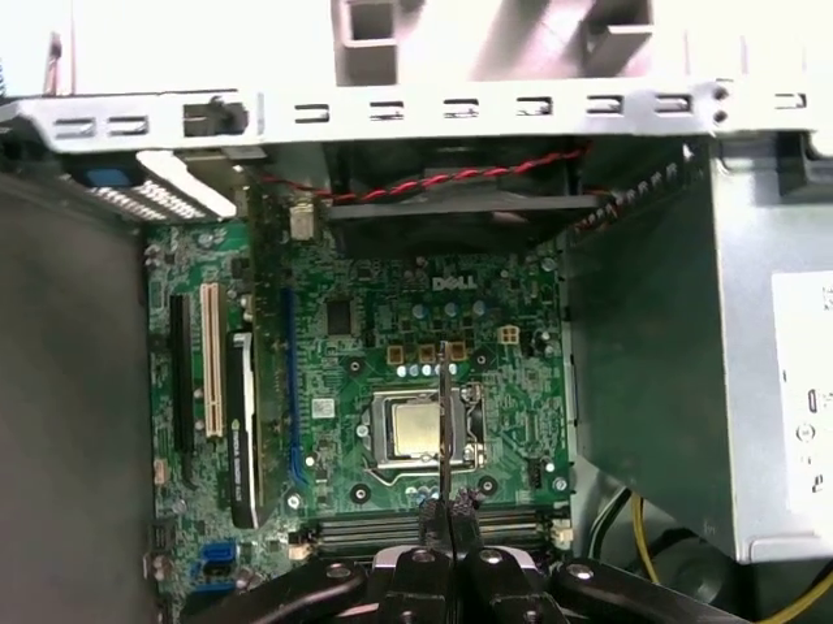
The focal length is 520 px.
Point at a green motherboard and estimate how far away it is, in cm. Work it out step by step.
Location: (293, 395)
Edge pixels: (153, 406), (564, 404)
Span in pixels = √((564 − 153)² + (406 − 404)²) = 411 px
Physical span ≈ 24.3 cm
Distance from the camera = focal length × physical span ÷ span in pixels = 520 × 24.3 ÷ 411 = 30.7 cm
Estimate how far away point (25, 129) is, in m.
0.153
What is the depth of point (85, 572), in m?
0.234
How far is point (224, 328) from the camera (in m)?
0.295
